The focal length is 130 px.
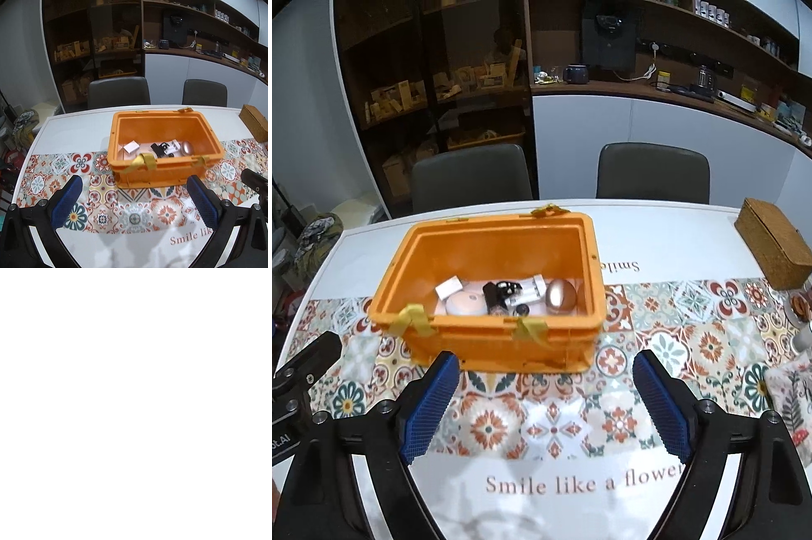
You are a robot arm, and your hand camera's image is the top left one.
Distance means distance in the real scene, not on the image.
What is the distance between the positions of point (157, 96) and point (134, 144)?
81.5 centimetres

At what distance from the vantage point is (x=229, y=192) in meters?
0.315

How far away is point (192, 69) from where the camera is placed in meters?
0.959

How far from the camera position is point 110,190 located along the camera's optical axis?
358mm

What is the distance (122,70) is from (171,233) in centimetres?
127.8

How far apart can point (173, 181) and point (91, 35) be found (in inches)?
45.88

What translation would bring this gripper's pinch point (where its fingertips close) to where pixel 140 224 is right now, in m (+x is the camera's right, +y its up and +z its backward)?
(0.019, -0.205, -0.153)

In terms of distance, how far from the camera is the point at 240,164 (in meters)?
0.390

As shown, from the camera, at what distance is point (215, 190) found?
13.05 inches

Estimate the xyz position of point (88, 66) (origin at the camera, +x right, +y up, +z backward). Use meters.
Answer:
(-0.582, 0.865, -1.381)

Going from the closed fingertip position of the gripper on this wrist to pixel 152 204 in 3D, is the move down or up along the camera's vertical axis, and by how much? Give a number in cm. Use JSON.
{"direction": "down", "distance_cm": 16.3}

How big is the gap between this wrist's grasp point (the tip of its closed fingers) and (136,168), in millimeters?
139

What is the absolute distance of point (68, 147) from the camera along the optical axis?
0.491 metres

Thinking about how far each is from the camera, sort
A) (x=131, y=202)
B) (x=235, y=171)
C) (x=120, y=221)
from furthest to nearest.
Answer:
(x=235, y=171)
(x=131, y=202)
(x=120, y=221)

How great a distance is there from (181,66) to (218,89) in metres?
0.413

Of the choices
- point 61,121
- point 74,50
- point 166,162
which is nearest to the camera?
point 166,162

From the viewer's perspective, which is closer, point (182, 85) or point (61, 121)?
point (61, 121)

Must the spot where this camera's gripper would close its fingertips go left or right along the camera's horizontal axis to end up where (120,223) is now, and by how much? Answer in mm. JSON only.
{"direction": "left", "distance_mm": 37}

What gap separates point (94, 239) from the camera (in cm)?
24.6

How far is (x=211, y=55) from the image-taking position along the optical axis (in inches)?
39.72

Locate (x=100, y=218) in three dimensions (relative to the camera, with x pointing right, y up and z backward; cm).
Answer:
(-9.7, -24.1, -29.3)

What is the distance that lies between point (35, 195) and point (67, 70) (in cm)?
127.4

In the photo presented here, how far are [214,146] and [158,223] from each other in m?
0.266

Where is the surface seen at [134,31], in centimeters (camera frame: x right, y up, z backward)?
(-0.2, 87.1, -81.9)

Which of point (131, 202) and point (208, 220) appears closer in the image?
point (208, 220)

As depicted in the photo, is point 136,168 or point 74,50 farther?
point 74,50

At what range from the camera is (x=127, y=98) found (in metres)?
0.763
